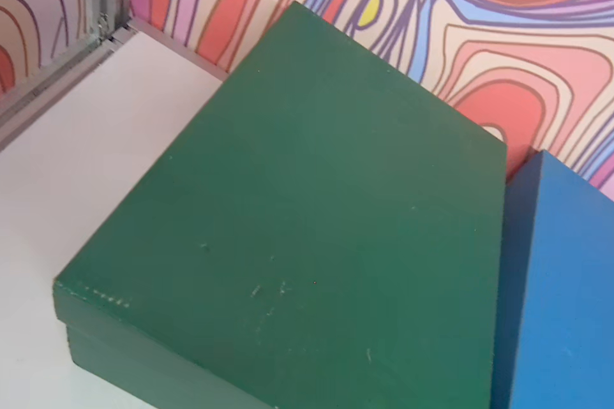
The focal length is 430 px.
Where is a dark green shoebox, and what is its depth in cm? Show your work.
Pixel: (276, 294)
Opposite edges: (156, 162), (489, 388)
Span in the image = sqrt((489 - 156)**2 + (388 - 162)**2) = 402 px
Real span ~ 24.9 cm
Depth = focal length * real span / span in the image = 430 * 24.9 / 402 = 26.6 cm
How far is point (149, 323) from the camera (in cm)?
21.3
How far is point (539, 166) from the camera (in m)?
0.451
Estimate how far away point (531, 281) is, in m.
0.351
